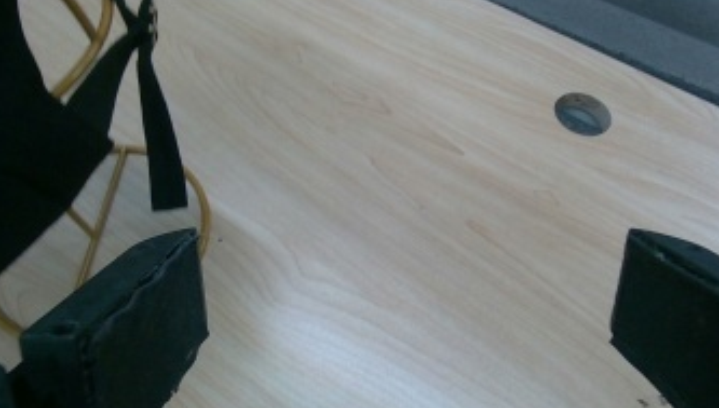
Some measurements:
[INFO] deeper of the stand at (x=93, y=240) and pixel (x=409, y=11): pixel (x=409, y=11)
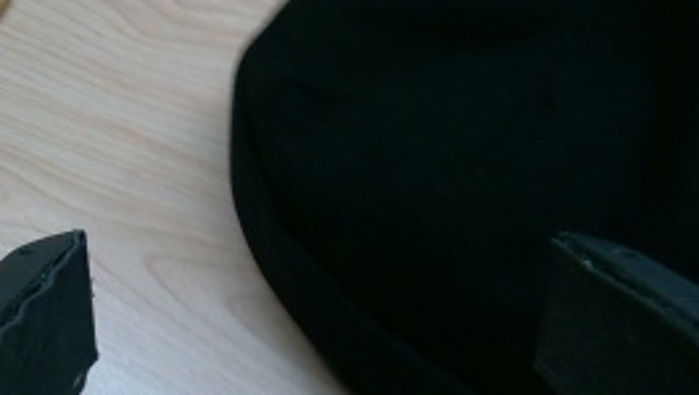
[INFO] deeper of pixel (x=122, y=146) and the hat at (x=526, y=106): pixel (x=122, y=146)
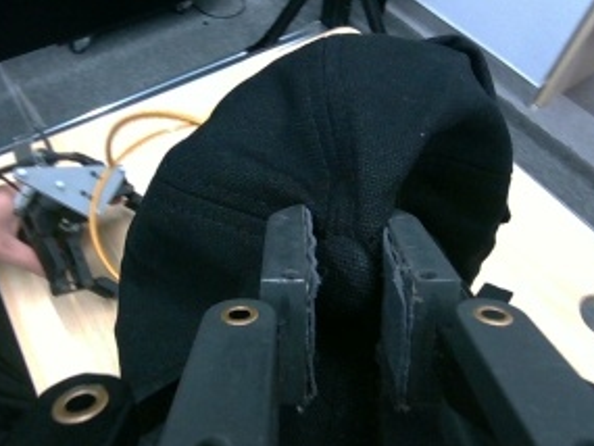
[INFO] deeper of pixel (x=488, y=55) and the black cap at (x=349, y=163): pixel (x=488, y=55)
